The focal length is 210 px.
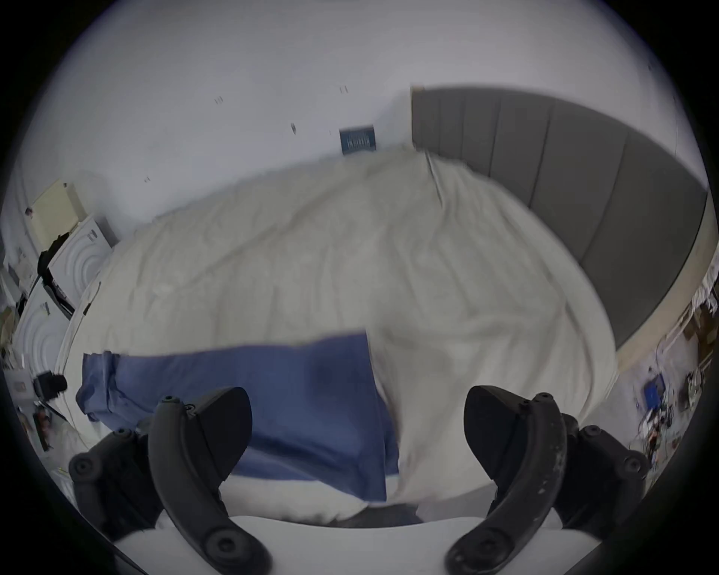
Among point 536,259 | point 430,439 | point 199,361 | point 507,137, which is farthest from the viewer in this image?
point 507,137

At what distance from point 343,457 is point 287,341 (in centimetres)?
16.6

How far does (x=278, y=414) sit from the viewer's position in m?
0.207

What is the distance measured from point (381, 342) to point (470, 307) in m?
0.138

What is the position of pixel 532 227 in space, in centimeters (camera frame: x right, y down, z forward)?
(34.7, -12.2, 32.4)

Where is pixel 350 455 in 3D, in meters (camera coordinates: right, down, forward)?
(-0.009, 0.174, 0.177)

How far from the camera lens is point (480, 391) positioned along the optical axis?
0.258 ft

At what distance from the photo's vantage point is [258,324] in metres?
0.297

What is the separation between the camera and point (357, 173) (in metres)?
0.631

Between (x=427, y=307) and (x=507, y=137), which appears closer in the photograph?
(x=427, y=307)

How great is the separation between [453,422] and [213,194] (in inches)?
48.21

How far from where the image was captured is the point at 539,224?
1.041 feet

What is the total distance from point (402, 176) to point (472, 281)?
41.9 centimetres

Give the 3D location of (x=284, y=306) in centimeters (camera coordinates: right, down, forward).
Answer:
(-11.6, 2.9, 31.4)

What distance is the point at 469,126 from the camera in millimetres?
439

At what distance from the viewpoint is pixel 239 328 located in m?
0.293

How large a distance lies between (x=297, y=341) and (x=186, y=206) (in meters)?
1.104

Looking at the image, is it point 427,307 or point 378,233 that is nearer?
point 427,307

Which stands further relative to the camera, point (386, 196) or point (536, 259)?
point (386, 196)

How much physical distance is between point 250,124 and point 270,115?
0.109 metres

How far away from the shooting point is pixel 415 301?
297mm

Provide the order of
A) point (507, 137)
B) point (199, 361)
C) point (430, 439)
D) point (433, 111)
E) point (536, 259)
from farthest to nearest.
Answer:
point (433, 111) → point (507, 137) → point (536, 259) → point (199, 361) → point (430, 439)

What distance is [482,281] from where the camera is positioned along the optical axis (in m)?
0.302
